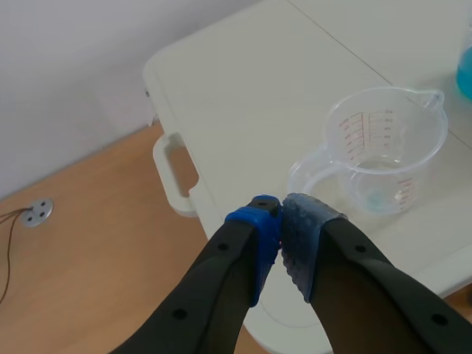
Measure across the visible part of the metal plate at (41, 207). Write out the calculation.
Real size ≈ 7.4 cm
Opposite edges: (24, 225), (50, 199)
Apparent size = √((50 - 24)² + (225 - 199)²) = 37 px
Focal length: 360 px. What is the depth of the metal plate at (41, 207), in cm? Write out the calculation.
Distance from the camera = focal length · real size / apparent size = 360 · 7.4 / 37 = 72.0 cm
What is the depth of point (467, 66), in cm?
35.1
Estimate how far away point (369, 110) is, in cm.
31.0
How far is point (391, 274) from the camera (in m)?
0.067
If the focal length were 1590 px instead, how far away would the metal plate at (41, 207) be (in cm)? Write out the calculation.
Distance from the camera = focal length · real size / apparent size = 1590 · 7.4 / 37 = 318.0 cm
